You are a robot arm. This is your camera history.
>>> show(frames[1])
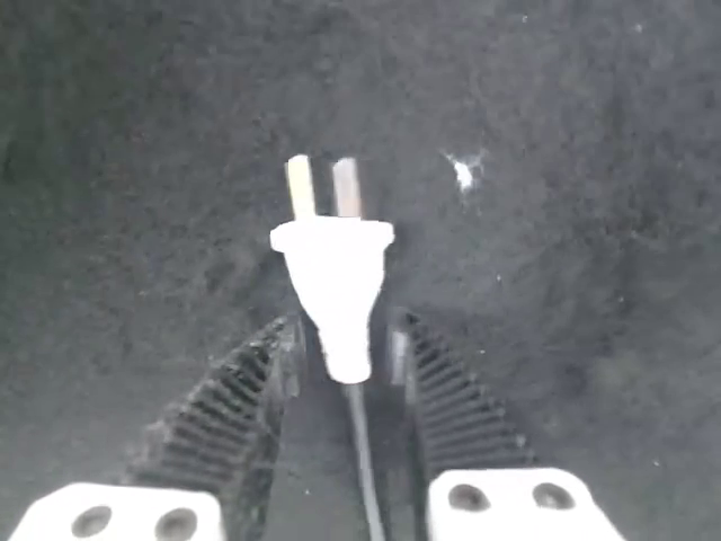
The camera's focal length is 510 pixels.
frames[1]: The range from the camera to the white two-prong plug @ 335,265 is 10 cm.
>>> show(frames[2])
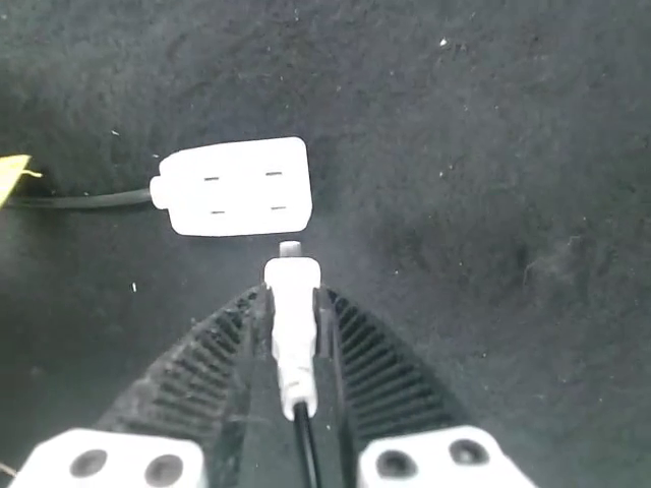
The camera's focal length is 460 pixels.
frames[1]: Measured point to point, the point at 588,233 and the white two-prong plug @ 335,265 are 6 cm apart.
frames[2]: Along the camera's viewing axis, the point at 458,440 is 8 cm out.
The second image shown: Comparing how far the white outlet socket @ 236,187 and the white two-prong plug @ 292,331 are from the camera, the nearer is the white two-prong plug.
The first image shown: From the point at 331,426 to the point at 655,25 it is 12 cm.
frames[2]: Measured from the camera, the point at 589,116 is 16 cm away.
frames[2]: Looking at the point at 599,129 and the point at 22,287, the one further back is the point at 22,287.
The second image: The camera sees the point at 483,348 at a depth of 20 cm.
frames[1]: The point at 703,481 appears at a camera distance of 15 cm.
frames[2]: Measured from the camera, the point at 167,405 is 9 cm away.
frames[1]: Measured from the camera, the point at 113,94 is 10 cm away.
